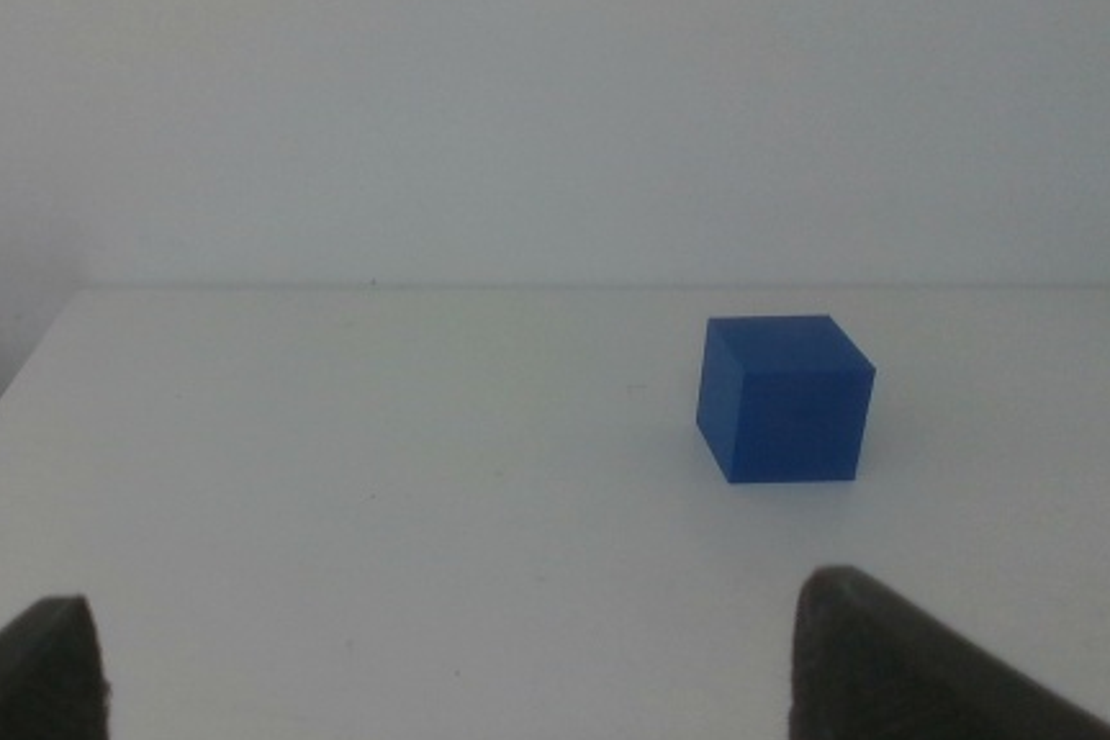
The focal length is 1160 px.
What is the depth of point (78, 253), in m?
0.648
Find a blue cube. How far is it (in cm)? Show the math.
Position in the image: (790, 373)
Opposite edges: (700, 399), (869, 399)
Size in pixels = 869 − 700 = 169 px
True size ≈ 6.6 cm
Depth = focal length × true size ÷ size in pixels = 1160 × 6.6 ÷ 169 = 45.3 cm
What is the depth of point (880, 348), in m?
0.576
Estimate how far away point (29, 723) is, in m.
0.099
